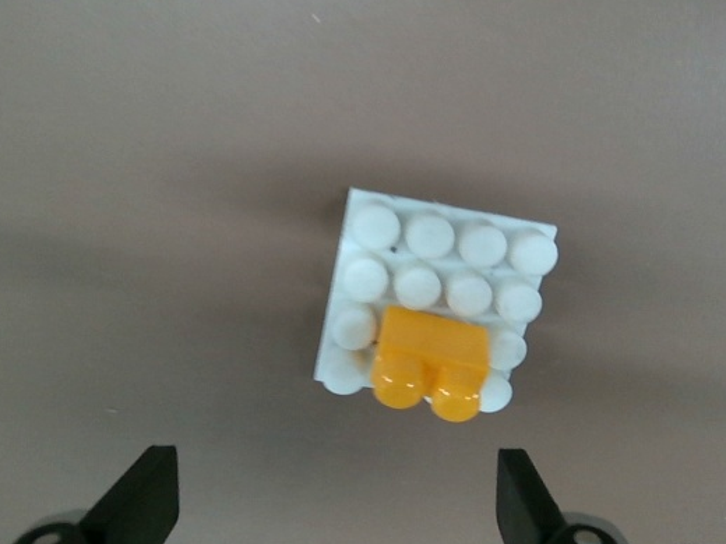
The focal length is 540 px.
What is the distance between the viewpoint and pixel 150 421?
0.361 m

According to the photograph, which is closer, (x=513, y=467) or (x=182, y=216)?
(x=513, y=467)

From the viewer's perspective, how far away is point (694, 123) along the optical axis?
31.3 centimetres

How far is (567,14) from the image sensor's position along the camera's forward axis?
11.28 inches

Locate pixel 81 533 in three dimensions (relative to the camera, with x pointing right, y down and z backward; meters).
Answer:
(-0.056, 0.052, -0.110)

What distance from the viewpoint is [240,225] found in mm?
317

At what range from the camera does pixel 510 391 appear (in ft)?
1.140

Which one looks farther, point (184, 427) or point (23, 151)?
point (184, 427)

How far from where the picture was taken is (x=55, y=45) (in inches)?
10.84

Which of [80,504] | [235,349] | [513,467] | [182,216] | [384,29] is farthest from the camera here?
[80,504]

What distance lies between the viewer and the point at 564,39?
0.291m

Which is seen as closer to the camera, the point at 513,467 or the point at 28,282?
the point at 513,467

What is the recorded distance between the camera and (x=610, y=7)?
28.7cm

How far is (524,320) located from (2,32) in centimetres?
32.3

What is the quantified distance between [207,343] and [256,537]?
0.163 meters

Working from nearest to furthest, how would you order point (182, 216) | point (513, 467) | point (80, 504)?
point (513, 467), point (182, 216), point (80, 504)

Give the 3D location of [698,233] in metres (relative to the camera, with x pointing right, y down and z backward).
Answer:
(0.215, -0.025, -0.339)

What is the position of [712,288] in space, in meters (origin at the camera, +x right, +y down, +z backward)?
(0.234, 0.011, -0.354)

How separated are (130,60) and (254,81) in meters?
0.065

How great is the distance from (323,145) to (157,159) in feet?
0.303

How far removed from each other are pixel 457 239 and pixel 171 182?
0.549ft

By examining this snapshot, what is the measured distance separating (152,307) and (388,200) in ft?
0.516

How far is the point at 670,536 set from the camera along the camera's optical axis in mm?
434
